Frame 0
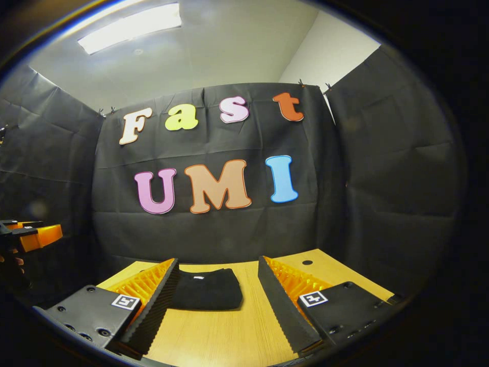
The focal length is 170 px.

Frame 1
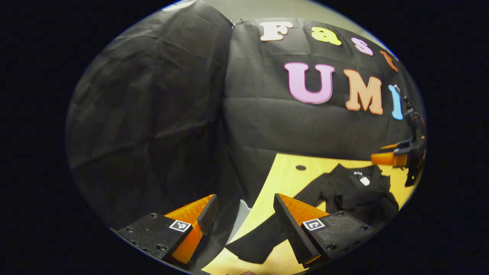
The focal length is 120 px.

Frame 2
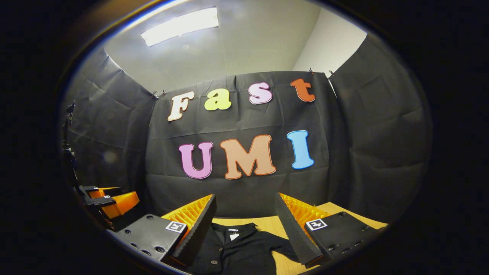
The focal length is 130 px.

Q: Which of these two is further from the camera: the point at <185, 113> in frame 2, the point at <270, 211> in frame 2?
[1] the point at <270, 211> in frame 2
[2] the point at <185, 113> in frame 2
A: 2
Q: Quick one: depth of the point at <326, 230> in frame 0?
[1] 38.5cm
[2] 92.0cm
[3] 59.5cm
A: 2
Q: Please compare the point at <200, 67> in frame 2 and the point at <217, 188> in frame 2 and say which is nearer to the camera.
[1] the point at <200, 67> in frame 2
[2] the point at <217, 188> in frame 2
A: 2
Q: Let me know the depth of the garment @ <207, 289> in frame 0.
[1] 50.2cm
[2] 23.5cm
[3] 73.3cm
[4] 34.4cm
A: 1
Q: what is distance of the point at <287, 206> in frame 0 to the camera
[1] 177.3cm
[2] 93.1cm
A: 2
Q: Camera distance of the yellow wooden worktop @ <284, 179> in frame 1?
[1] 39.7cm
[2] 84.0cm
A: 1
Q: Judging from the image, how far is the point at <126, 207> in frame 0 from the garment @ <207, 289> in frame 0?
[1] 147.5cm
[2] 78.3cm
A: 2
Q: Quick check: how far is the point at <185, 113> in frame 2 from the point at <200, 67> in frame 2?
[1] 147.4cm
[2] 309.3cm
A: 1
